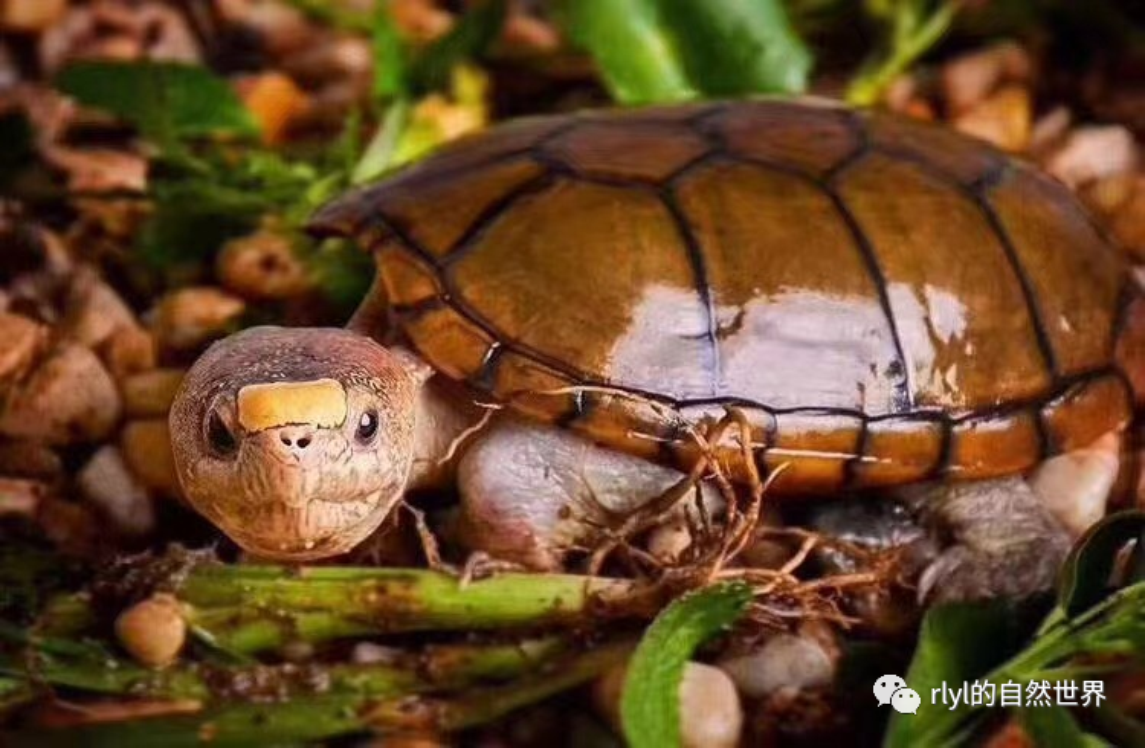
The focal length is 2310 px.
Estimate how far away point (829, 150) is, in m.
0.252
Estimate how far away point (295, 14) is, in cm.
33.6
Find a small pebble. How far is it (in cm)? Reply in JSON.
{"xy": [780, 666], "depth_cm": 22.7}
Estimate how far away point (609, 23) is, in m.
0.297
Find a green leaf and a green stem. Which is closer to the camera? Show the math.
Green leaf: at (161, 98), depth: about 28.3 cm
Green stem: at (379, 602), depth: about 22.5 cm
Compare the depths: 22.5 < 28.3
Closer: green stem
